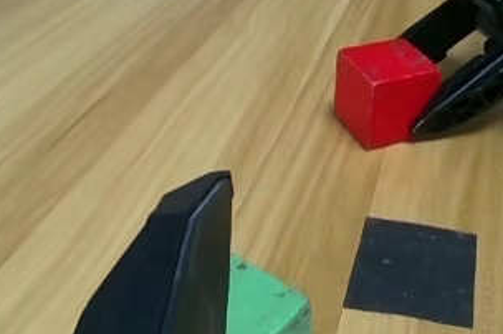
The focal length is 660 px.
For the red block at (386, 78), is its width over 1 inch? yep
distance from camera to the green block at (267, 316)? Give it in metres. About 0.189 metres from the camera.
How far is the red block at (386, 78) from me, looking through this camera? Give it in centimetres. The depth is 32.0 centimetres.
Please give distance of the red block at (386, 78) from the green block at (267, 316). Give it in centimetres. About 16.2 centimetres.
